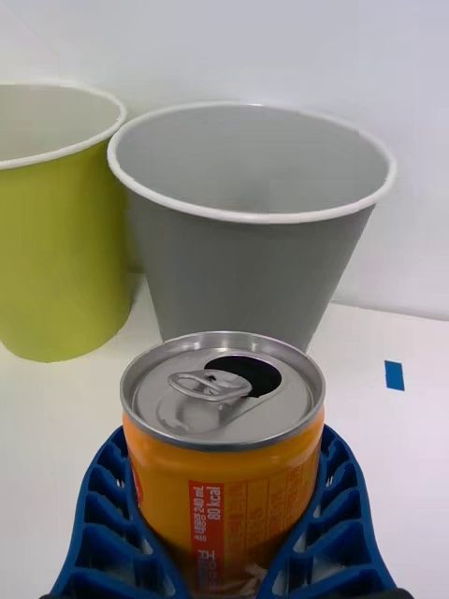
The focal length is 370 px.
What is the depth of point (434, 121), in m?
0.32
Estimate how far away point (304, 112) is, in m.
0.33
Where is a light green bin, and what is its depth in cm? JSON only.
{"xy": [63, 263], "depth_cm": 31.2}
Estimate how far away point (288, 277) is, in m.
0.24
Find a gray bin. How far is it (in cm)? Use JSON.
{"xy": [217, 215], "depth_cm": 19.8}
